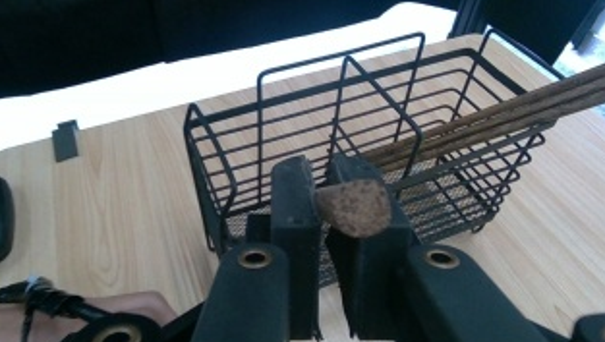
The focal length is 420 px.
Prompt: how far away is the surface at (573,122) from the camera in this shot
Round it. Don't use digits.
Response: forty-five centimetres

Prompt: Kindly provide the distance between the surface at (111,196) and the surface at (573,122). Round it. Don't use digits.
Response: forty-six centimetres

Prompt: Depth reading at the surface at (4,128)? Round it. Don't use digits.
Response: one hundred fourteen centimetres

Prompt: Which object lies further away from the lens, the surface at (87,43) or the surface at (58,283)?
Response: the surface at (87,43)

Prompt: Find the distance between the surface at (573,261) and the camera. Round it. Don't use digits.
Response: thirty-three centimetres

Prompt: Which of these is closer to the viewer: the surface at (111,196) or the surface at (51,57)?
Response: the surface at (111,196)

Prompt: Work out how far the surface at (87,43) is from the surface at (51,57). Round it. Don't use digits.
Response: ten centimetres

